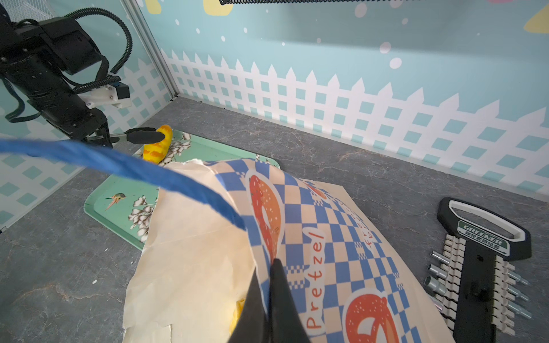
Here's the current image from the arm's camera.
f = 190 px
What is the distance between the camera and the spot at pixel x=297, y=57? Measure in inches. 19.2 inches
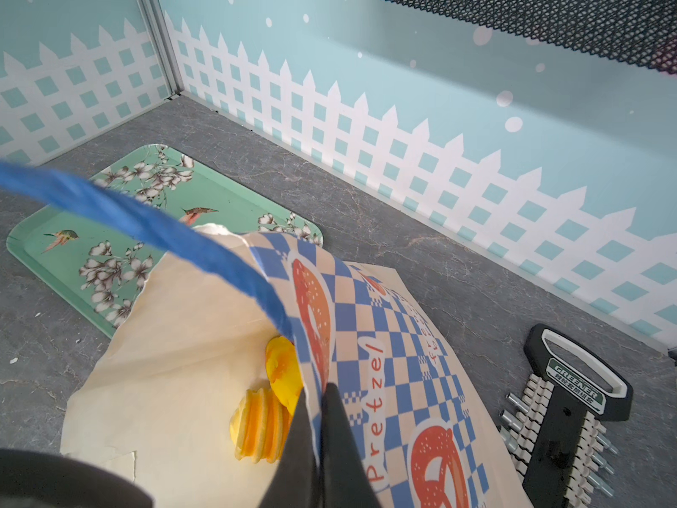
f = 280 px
What is the distance between the camera and the spot at pixel x=610, y=245? Measure in inches. 17.7 inches
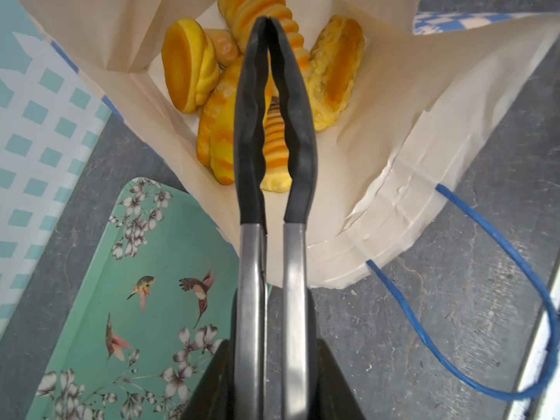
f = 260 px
What is the distance between the camera and the spot at pixel x=36, y=223? Measure in inches. 19.8 inches
